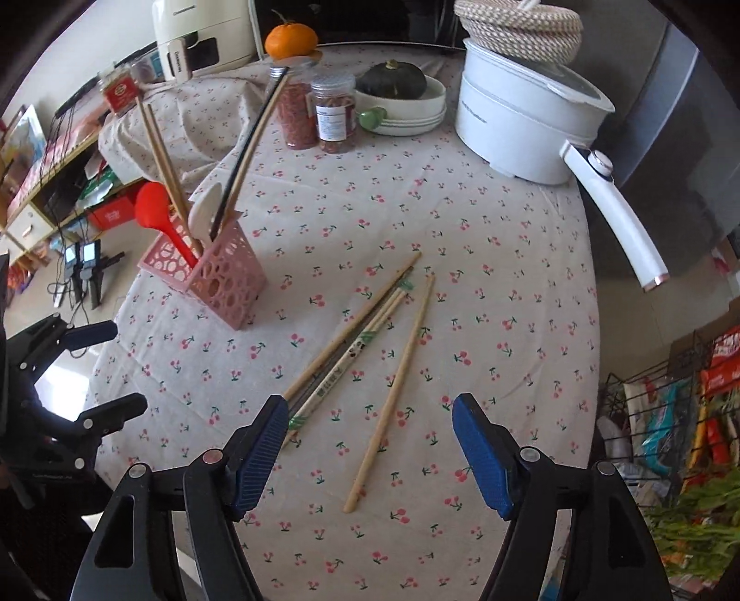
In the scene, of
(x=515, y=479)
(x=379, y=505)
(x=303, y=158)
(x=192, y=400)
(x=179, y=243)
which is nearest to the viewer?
(x=515, y=479)

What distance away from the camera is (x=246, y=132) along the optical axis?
48.0 cm

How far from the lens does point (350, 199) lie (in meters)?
0.326

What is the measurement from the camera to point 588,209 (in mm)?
395

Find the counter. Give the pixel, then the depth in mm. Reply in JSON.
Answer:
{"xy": [508, 287], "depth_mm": 285}

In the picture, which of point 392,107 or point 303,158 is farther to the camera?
point 303,158

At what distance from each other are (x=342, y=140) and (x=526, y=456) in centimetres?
41.2

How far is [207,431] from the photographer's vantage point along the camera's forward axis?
226 millimetres

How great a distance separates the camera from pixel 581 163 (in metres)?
0.239

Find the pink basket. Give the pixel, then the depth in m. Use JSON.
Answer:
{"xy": [222, 277], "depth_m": 0.211}

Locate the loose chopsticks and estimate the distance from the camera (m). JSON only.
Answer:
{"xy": [365, 342], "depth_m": 0.256}

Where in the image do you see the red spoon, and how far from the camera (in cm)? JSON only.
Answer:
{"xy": [157, 217], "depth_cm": 12.7}

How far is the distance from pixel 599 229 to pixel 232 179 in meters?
0.648

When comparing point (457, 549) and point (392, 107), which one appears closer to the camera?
point (457, 549)

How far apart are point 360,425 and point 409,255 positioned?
0.180 meters

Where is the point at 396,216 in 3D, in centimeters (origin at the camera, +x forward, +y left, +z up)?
(31.7, -2.8, 12.8)

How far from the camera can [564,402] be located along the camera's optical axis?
234 millimetres

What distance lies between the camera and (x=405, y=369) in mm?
251

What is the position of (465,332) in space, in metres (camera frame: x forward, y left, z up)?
(0.266, -0.091, -0.007)

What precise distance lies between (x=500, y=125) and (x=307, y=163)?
0.272 meters

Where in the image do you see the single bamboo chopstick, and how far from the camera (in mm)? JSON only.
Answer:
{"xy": [397, 383], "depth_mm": 244}

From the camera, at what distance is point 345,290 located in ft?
0.923
